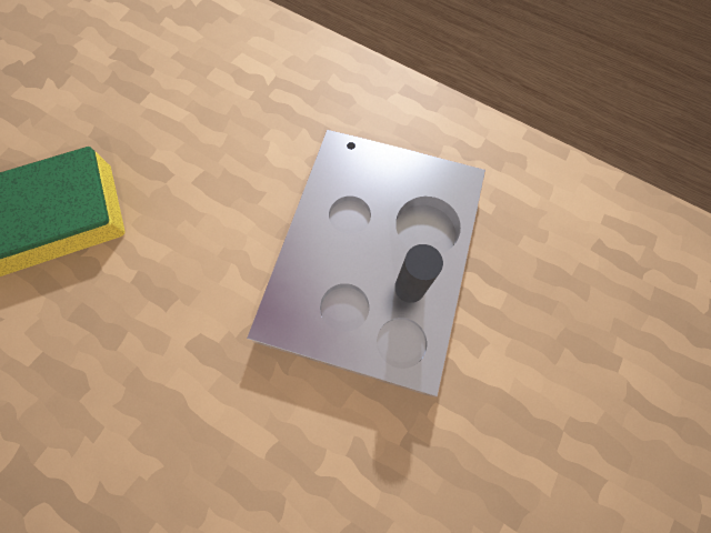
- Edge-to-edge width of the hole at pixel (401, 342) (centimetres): 3
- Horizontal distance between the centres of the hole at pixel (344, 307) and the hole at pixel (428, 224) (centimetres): 9
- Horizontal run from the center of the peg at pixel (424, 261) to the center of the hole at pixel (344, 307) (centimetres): 5
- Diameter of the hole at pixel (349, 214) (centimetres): 3
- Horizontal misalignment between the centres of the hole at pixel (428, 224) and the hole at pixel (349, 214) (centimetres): 6
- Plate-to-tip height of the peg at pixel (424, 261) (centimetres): 6
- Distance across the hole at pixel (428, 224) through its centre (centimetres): 5
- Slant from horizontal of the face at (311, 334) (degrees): 0
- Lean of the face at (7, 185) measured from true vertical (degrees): 90
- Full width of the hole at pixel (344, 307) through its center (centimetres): 3
